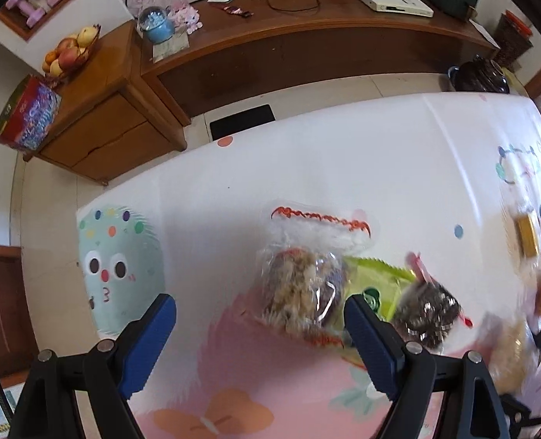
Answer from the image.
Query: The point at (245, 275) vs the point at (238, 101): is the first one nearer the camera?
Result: yes
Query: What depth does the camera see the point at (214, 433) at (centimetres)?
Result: 13.1
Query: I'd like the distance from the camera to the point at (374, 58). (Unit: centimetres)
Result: 75.2
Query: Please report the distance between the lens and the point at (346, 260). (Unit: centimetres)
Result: 13.3
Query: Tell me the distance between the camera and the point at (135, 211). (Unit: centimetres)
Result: 16.7
